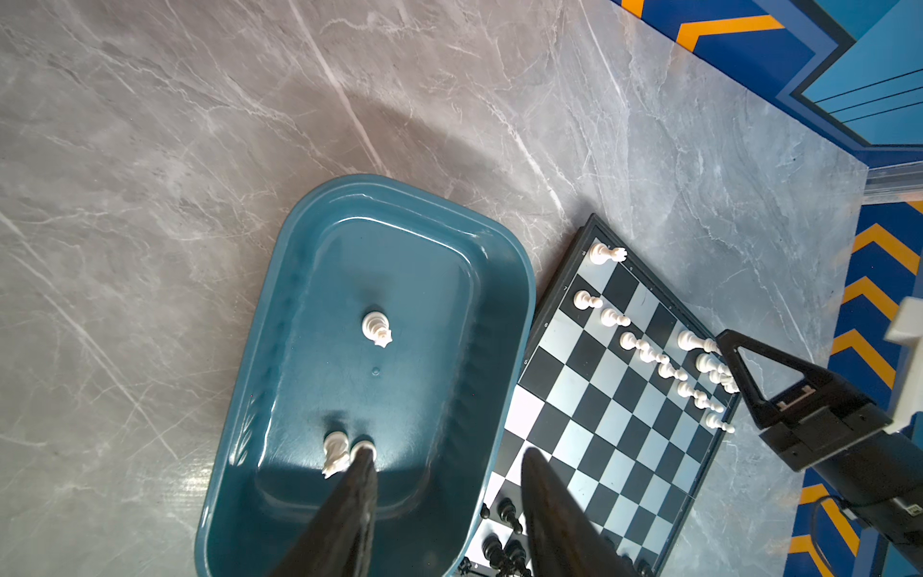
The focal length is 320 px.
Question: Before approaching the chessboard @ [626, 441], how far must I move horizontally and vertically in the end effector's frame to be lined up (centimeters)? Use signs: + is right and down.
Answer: [18.7, 20.1]

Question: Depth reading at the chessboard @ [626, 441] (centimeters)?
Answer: 33.6

